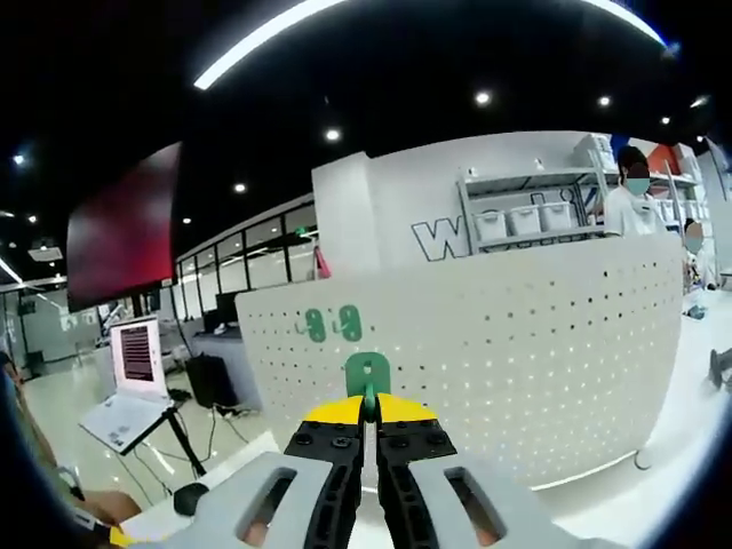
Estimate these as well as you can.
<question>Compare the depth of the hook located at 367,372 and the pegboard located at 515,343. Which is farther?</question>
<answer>The pegboard</answer>
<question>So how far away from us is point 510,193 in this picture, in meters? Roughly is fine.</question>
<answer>About 2.18 meters</answer>
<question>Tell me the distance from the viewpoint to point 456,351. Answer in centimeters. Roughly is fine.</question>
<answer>About 24 centimeters</answer>
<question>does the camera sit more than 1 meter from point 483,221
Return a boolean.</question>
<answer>True</answer>
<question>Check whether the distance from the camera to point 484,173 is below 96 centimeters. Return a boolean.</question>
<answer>False</answer>
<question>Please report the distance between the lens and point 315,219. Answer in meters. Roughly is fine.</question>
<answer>About 3.61 meters</answer>
